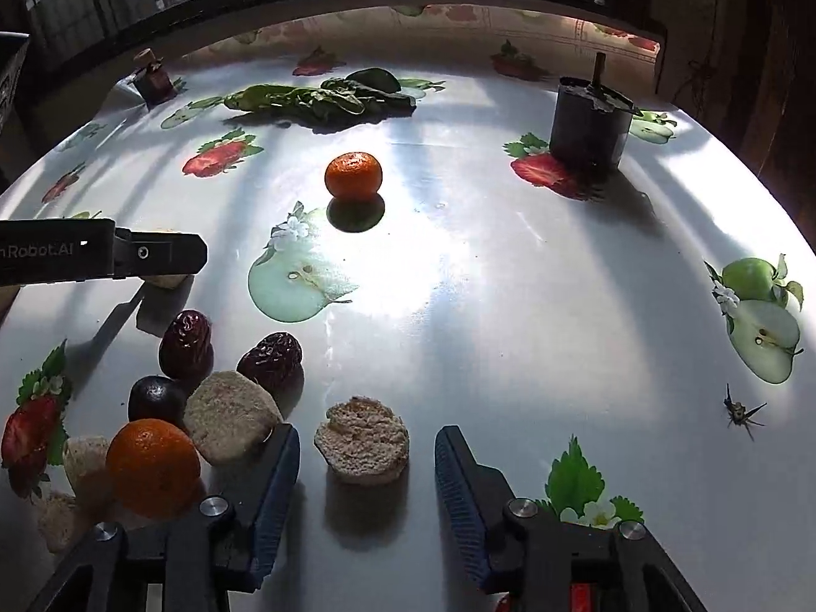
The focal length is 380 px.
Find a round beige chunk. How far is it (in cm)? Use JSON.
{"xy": [363, 447], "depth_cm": 11.0}
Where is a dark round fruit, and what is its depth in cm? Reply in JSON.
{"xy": [157, 400], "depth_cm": 12.8}
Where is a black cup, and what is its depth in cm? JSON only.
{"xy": [589, 121], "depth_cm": 18.9}
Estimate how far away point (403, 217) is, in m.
0.20
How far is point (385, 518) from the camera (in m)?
0.11
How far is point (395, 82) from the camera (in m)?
0.30
